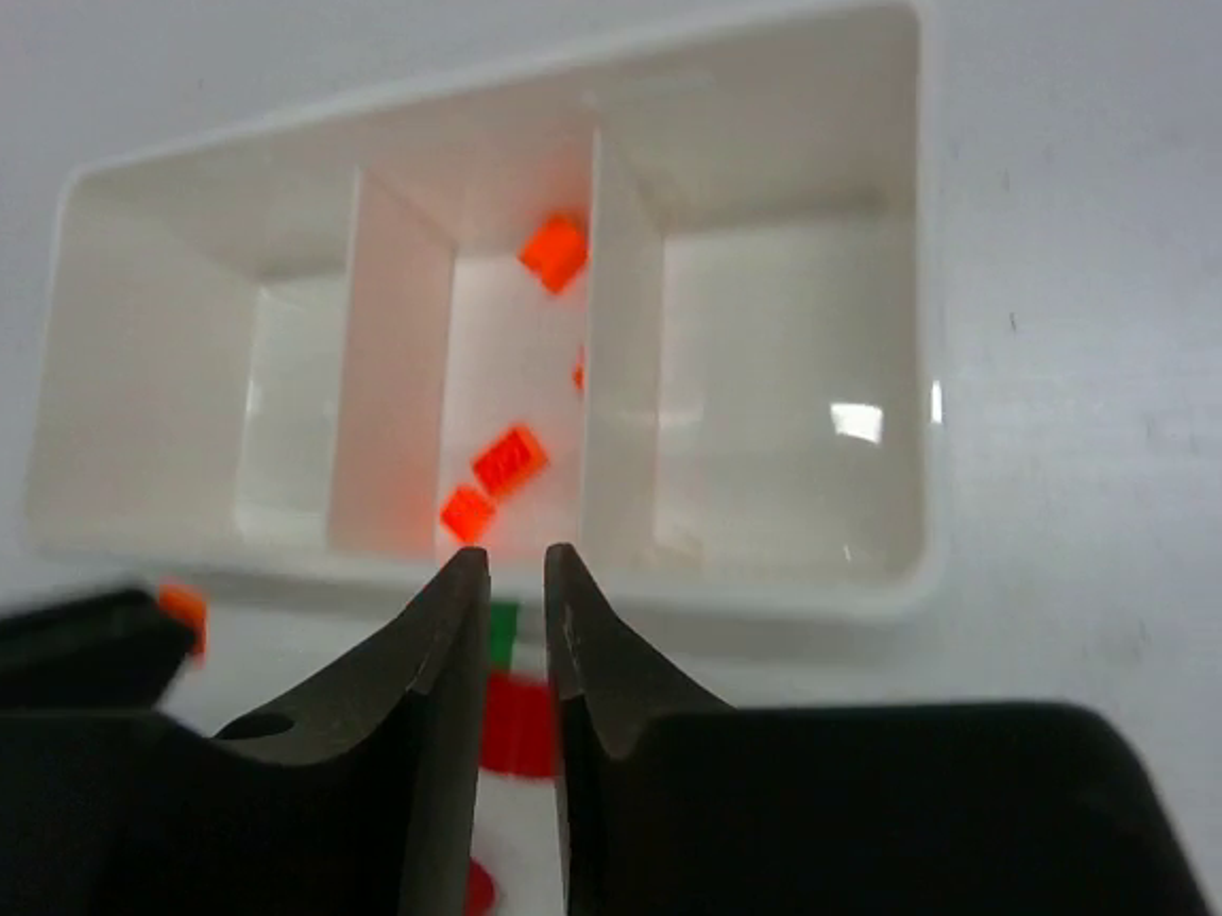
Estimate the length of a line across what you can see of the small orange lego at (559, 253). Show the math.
Physical size: about 2.0 cm
Edge pixels: (536, 230), (577, 271)
Apparent size = sqrt((577 - 536)^2 + (271 - 230)^2) = 58 px
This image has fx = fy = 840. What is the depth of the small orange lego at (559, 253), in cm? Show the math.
Distance from the camera = focal length * physical size / apparent size = 840 * 2.0 / 58 = 29.0 cm
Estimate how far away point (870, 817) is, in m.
0.032
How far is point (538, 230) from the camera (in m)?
0.298
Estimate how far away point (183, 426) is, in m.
0.347
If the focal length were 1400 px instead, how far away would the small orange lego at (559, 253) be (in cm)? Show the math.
Distance from the camera = focal length * physical size / apparent size = 1400 * 2.0 / 58 = 48.3 cm
